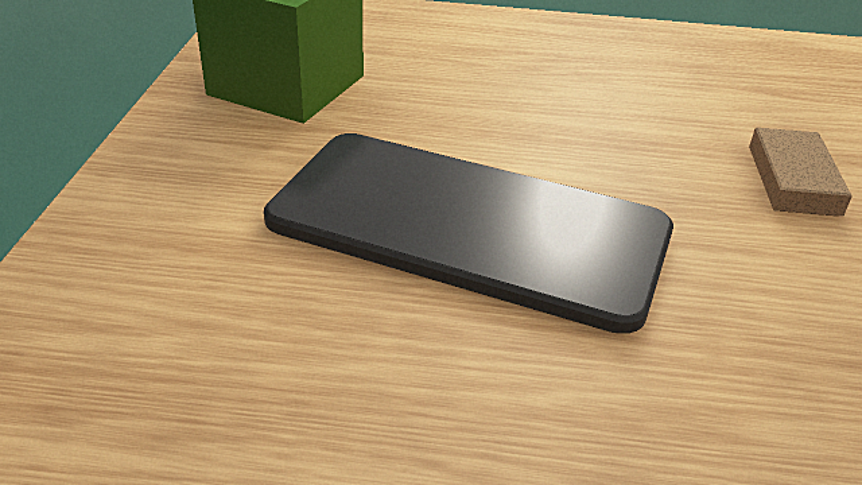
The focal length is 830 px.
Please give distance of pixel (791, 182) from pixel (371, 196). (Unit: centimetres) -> 17 centimeters
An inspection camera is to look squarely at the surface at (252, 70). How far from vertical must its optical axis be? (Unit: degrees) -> 90 degrees
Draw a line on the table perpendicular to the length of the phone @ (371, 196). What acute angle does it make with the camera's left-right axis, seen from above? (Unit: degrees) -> 69 degrees
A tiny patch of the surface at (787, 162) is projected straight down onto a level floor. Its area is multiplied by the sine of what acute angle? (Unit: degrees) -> 90 degrees
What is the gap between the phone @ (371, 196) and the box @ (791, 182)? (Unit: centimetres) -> 5 centimeters
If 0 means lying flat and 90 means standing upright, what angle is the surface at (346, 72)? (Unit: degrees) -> 90 degrees
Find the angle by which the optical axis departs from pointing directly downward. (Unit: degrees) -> 52 degrees
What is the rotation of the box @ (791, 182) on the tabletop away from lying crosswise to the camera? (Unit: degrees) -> 84 degrees
